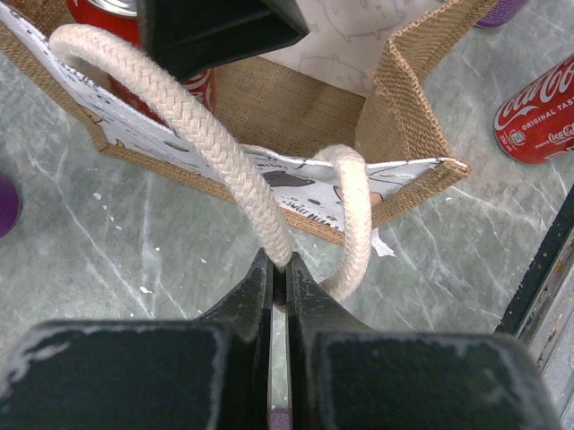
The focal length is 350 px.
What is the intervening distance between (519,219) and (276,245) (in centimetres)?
27.7

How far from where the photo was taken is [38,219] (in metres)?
0.267

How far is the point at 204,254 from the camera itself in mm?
274

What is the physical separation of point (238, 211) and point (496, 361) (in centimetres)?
25.7

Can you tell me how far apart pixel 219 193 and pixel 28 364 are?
0.250 m

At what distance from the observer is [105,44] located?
0.341 feet

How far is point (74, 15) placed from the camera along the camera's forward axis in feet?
0.492

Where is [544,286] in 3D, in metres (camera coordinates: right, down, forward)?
(0.229, 0.061, 0.308)

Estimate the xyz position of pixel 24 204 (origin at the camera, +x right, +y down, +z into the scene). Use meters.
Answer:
(-0.202, -0.010, 0.268)

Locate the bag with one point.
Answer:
(408,98)

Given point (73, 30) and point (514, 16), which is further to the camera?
point (514, 16)

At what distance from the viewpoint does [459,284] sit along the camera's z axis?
11.38 inches

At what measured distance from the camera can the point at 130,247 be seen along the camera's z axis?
270 mm

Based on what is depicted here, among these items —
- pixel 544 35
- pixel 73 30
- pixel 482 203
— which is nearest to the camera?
pixel 73 30

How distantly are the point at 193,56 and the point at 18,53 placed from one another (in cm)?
8.3

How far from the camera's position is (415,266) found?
0.945ft

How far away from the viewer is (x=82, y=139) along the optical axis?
28.1 centimetres

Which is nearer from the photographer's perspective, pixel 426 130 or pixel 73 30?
pixel 73 30
